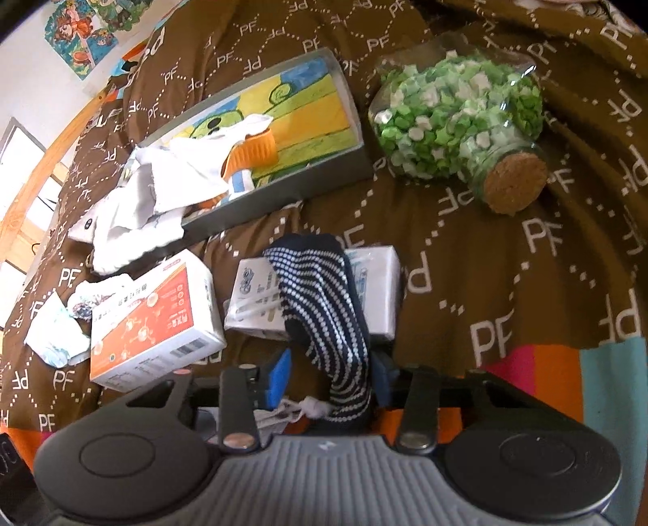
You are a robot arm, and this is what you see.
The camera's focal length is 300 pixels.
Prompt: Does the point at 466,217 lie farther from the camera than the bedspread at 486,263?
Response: Yep

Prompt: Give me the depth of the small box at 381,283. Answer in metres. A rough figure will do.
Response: 0.17 metres

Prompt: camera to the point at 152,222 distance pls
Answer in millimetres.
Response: 235 millimetres

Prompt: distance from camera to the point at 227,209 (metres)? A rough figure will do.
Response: 0.24 metres

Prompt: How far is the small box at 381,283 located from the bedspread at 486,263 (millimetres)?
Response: 65 millimetres

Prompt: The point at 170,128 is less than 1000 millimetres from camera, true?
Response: Yep

